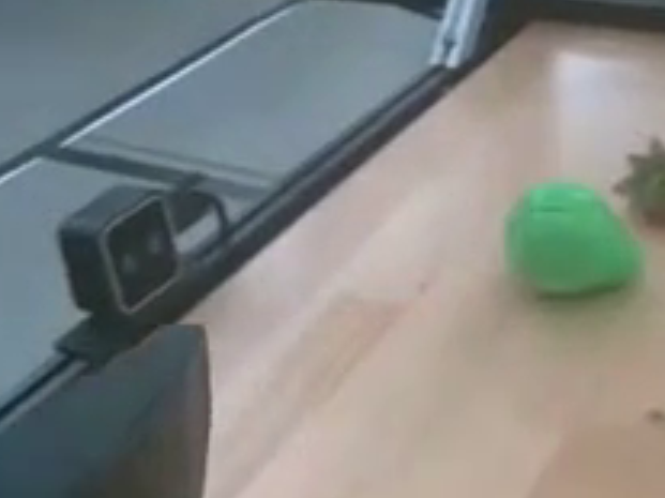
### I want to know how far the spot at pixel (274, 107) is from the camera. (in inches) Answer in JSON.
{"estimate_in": 113}

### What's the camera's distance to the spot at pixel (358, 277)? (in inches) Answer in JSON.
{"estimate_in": 20}

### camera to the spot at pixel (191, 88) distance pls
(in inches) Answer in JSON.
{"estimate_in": 121}

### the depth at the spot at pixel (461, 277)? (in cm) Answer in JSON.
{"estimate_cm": 49}

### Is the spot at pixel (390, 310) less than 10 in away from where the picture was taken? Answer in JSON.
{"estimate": false}

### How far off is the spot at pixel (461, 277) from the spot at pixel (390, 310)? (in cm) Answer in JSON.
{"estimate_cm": 4}

